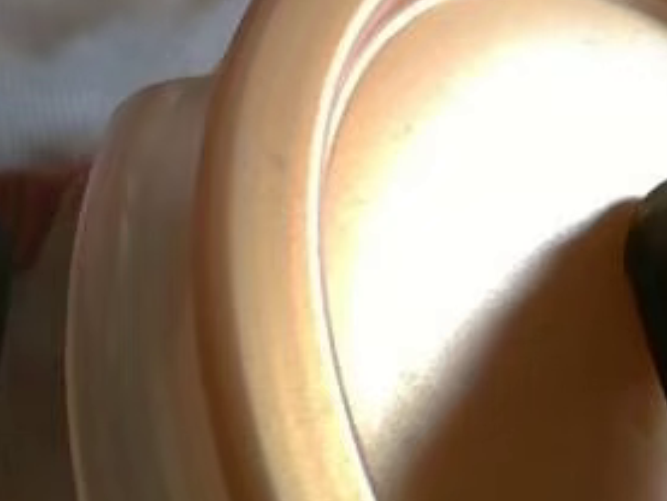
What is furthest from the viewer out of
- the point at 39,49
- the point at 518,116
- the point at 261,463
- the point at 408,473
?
the point at 39,49

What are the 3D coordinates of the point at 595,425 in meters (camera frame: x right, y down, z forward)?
(0.027, 0.018, 0.103)

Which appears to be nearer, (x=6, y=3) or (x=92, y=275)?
(x=92, y=275)

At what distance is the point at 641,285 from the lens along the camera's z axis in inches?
4.10

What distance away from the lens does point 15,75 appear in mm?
144

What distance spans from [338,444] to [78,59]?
102mm

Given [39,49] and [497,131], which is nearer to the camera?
[497,131]

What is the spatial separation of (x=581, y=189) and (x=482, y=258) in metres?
0.017

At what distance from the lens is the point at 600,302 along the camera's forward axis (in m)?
0.108

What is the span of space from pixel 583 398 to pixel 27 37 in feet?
0.323

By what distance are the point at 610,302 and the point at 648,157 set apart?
2.1 centimetres

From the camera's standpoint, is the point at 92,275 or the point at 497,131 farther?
the point at 497,131

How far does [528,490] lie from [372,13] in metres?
0.048

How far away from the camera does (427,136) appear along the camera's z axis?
0.105m

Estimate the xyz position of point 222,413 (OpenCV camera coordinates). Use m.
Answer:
(-0.008, 0.011, 0.068)

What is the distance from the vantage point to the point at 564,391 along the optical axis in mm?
102

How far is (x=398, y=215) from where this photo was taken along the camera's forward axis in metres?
0.100

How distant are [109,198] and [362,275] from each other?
1.01 inches

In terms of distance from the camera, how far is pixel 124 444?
7.5 centimetres

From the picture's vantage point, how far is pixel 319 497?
0.215ft

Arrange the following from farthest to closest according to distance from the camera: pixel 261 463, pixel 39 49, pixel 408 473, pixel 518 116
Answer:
pixel 39 49
pixel 518 116
pixel 408 473
pixel 261 463

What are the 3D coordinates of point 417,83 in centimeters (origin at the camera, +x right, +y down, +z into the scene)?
(0.9, -1.8, 10.6)

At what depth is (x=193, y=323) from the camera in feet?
0.238
